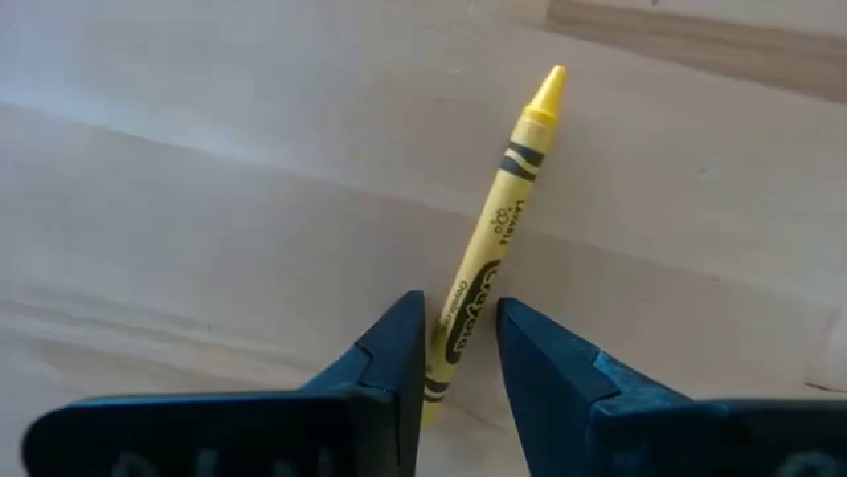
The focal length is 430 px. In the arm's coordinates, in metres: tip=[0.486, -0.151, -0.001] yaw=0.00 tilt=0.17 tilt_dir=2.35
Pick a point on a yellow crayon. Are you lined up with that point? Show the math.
Yellow crayon: pixel (492, 239)
Where the gripper would land: (471, 311)
Error right in the image ≈ 0.004 m
Error up in the image ≈ 0.020 m
Image right, in the arm's axes = (cos(yaw), sin(yaw)) = (cos(0.00), sin(0.00)) = (1.000, 0.000)
Image up, in the arm's axes = (-sin(yaw), cos(yaw)) = (0.000, 1.000)
Move = error right × image right + error up × image up = 0.004 × (1.000, 0.000) + 0.020 × (0.000, 1.000) = (0.004, 0.020) m
Goal = tip + move = (0.486, -0.151) + (0.004, 0.020) = (0.490, -0.131) m
Length of the move = √(0.004² + 0.020²) = 0.02040 m
Lined up (within 0.02 m)? 0.02040 ≥ 0.02, so no
